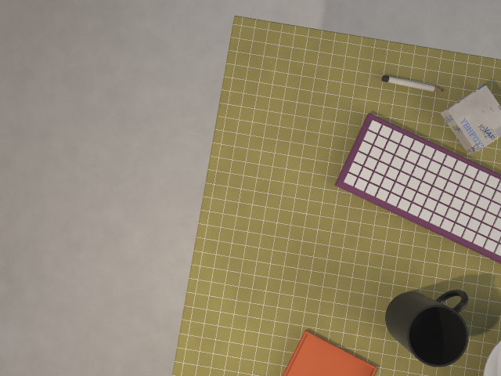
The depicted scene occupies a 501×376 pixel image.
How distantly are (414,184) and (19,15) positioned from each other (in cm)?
131.1

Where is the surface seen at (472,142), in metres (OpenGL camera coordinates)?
(0.353, 0.073, -0.726)

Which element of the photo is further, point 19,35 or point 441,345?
point 19,35

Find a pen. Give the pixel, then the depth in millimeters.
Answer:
[410, 84], 749 millimeters

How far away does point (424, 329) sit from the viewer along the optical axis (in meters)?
0.735

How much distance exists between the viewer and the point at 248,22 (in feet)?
2.505

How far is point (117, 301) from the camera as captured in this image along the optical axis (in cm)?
137.5

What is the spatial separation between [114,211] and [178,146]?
0.276 meters

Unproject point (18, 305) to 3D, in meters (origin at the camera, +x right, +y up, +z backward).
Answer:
(-0.699, -0.355, -1.374)

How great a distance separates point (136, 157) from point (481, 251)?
0.998 meters

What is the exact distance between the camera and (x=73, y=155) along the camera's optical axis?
139.7 cm

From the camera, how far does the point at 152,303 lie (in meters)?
1.375

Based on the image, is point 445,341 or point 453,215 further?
point 453,215

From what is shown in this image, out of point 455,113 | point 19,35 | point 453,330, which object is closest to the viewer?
point 453,330

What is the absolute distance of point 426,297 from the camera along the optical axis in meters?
0.697

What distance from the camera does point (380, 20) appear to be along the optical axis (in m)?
1.419

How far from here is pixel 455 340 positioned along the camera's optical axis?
66.5cm

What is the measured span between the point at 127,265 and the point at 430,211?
0.945 m
